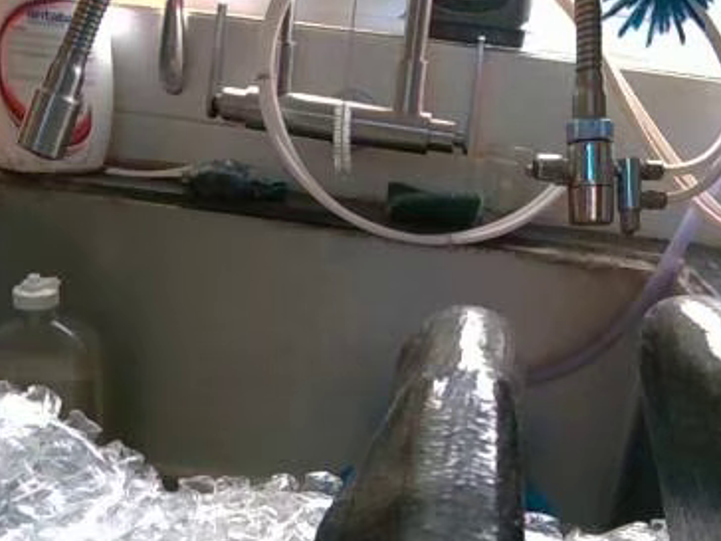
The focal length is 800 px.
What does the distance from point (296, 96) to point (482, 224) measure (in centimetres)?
15.8

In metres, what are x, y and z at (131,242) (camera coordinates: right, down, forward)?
(-0.163, -0.019, 0.597)

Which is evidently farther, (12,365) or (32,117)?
(12,365)

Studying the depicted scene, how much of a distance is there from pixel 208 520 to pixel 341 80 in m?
0.49

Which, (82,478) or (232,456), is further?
(232,456)

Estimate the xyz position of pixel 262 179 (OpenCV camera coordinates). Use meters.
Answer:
(-0.068, -0.065, 0.584)

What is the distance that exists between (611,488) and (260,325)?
0.28 metres

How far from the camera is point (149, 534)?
13.9cm

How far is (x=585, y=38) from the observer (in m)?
0.39

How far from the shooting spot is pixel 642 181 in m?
0.41

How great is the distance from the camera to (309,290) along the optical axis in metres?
0.58

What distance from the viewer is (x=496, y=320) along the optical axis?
0.09 m

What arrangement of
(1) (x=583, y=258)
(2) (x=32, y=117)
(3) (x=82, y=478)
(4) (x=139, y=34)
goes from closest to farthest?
1. (3) (x=82, y=478)
2. (2) (x=32, y=117)
3. (1) (x=583, y=258)
4. (4) (x=139, y=34)

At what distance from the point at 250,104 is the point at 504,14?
0.19 m

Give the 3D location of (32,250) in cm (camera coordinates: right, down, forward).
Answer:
(-23.7, -1.3, 61.1)

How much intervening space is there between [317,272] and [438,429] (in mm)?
513

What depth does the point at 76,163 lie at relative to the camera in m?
0.61

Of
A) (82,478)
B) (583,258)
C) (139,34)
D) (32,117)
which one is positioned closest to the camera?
(82,478)

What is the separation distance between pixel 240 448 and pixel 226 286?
12.8 centimetres

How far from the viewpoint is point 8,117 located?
59.7cm

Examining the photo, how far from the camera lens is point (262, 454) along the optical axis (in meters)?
0.61

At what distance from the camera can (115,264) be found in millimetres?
602

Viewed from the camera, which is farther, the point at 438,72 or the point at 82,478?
the point at 438,72
